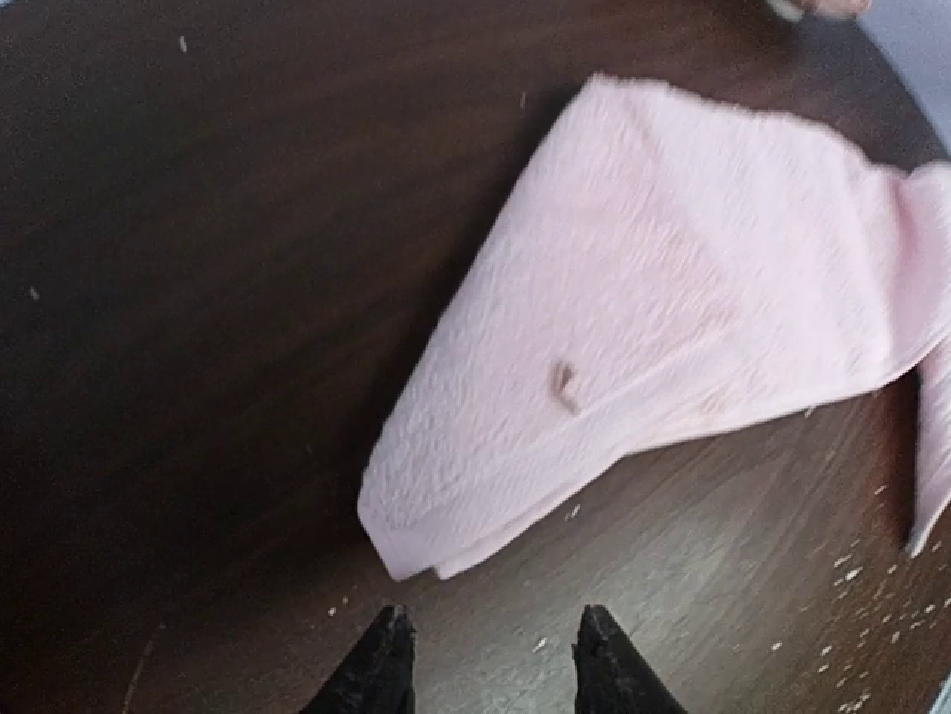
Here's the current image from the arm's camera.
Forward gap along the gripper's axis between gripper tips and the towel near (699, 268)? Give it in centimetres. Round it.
It's 13 centimetres.
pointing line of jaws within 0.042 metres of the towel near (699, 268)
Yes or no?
No.
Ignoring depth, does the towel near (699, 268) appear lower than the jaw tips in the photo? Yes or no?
No.
